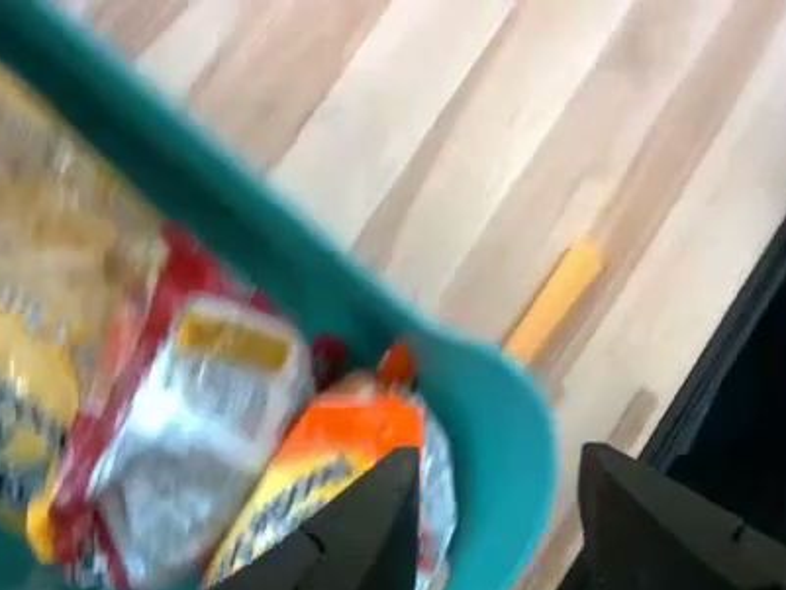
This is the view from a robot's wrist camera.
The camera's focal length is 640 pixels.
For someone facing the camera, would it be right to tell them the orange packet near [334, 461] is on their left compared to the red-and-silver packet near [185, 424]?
yes
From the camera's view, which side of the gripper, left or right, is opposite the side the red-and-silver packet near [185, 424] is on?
right
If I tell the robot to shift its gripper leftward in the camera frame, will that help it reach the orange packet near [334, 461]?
yes
